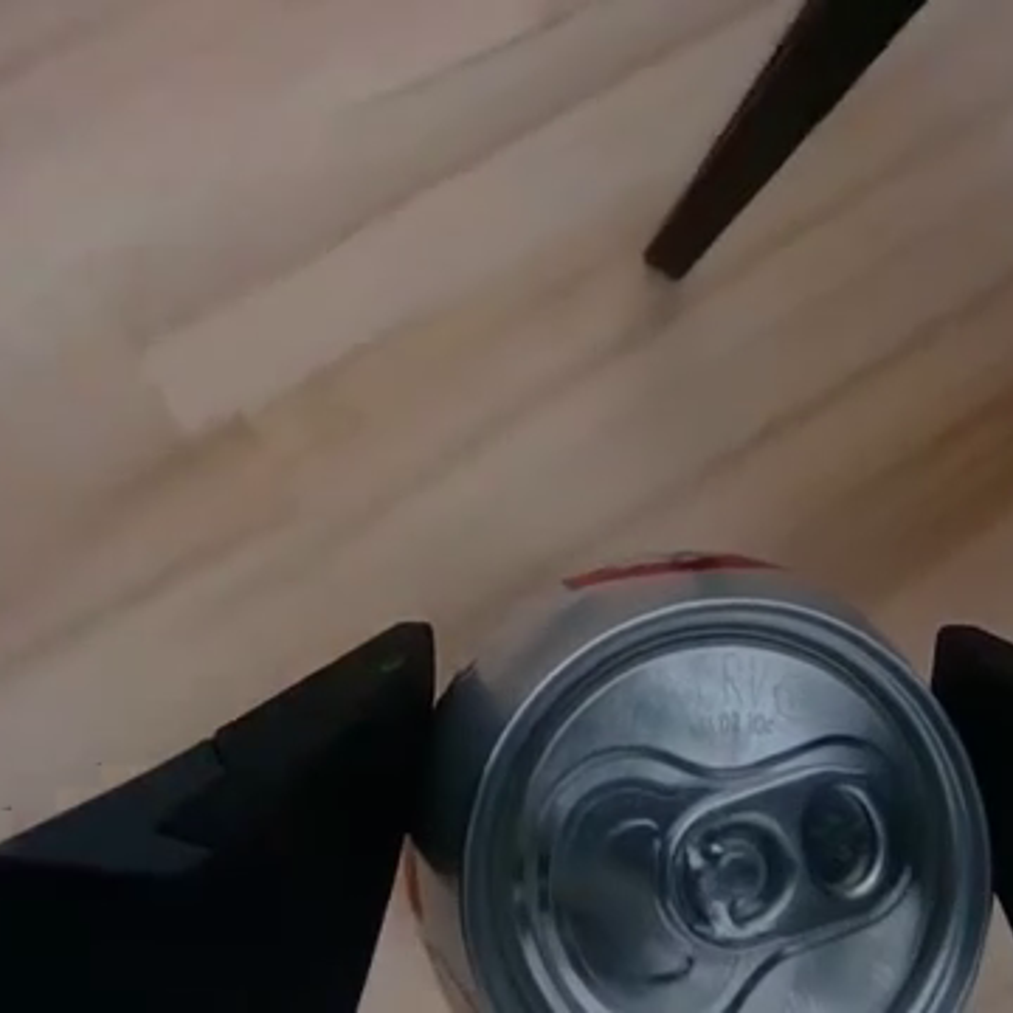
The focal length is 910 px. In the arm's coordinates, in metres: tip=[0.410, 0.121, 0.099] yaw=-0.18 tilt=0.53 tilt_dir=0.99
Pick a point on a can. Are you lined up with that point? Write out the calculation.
Can: pixel (704, 803)
Going straight down, the gripper lands at: (686, 673)
Error right in the image: about -0.004 m
Error up in the image: about -0.012 m
Image right, in the arm's axes = (cos(yaw), sin(yaw)) = (cos(-0.18), sin(-0.18)) = (0.984, -0.179)
Image up, in the arm's axes = (-sin(yaw), cos(yaw)) = (0.179, 0.984)
Move = error right * image right + error up * image up = -0.004 * (0.984, -0.179) + (-0.012) * (0.179, 0.984) = (-0.006, -0.011) m
Target = tip + move = (0.410, 0.121) + (-0.006, -0.011) = (0.404, 0.110) m
Length of the move = sqrt((-0.006)^2 + (-0.011)^2) = 0.013 m
Lined up (within 0.02 m)? 0.013 < 0.02, so yes
